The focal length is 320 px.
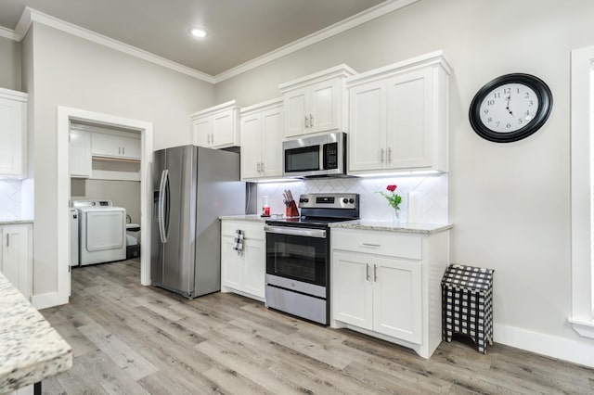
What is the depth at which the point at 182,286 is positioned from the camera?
3.55 meters

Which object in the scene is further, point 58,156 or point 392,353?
point 58,156

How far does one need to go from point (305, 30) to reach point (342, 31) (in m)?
0.41

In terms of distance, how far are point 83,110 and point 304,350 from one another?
343 centimetres

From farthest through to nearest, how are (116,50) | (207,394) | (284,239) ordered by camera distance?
(116,50)
(284,239)
(207,394)

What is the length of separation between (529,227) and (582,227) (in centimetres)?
29

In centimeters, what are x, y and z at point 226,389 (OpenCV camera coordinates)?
(-42, 115, 190)

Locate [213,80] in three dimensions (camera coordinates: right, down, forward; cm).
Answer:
(-128, -181, 493)

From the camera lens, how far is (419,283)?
7.46ft

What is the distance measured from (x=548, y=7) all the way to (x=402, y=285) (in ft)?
7.44

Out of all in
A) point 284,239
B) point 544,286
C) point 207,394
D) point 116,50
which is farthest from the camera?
point 116,50

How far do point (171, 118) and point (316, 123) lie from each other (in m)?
2.35

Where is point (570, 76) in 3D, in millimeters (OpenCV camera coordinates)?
(1904, -844, 2225)

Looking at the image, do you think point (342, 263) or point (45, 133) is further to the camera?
point (45, 133)

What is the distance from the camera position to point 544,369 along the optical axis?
209cm

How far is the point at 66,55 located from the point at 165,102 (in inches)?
45.7

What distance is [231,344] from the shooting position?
246 cm

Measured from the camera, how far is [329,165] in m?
3.02

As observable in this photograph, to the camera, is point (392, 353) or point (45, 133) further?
point (45, 133)

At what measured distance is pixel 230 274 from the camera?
368 cm

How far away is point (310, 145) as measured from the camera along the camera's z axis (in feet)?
10.3

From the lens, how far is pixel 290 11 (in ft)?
10.5

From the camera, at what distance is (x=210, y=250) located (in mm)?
3713
